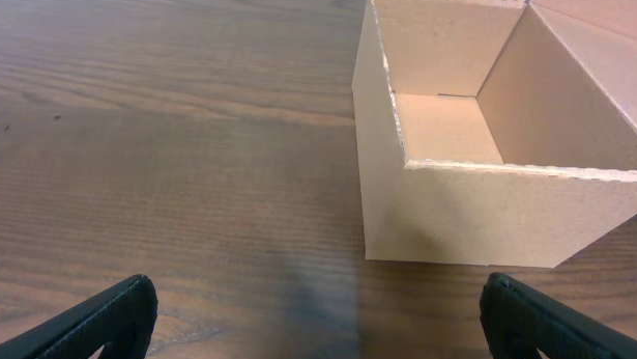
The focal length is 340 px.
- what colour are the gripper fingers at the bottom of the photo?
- black
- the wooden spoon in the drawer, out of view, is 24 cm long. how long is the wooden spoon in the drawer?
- the wooden spoon is 24 cm long.
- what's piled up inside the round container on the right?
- the container has straight sides and corners rather than being round, and nothing can be seen inside it.
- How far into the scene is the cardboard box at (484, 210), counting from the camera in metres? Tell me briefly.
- Somewhere near 0.180 metres.
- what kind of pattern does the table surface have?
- it has a streaky wood grain running across it.
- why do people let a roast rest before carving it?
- resting lets the juices settle back into the meat so less runs out when it's cut.
